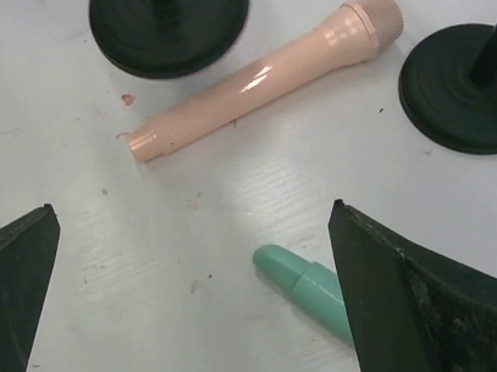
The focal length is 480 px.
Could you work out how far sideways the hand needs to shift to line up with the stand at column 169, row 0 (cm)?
Just about 2.0 cm left.
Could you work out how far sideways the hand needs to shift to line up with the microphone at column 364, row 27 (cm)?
Just about 12.2 cm right.
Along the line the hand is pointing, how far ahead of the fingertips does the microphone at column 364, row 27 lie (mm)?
Around 223 mm to go.
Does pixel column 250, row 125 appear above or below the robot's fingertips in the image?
Pixel column 250, row 125 appears above the robot's fingertips in the image.
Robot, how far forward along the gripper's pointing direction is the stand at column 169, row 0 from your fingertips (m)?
Approximately 0.196 m.
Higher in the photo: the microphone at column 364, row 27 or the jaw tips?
The microphone at column 364, row 27 is higher in the photo.
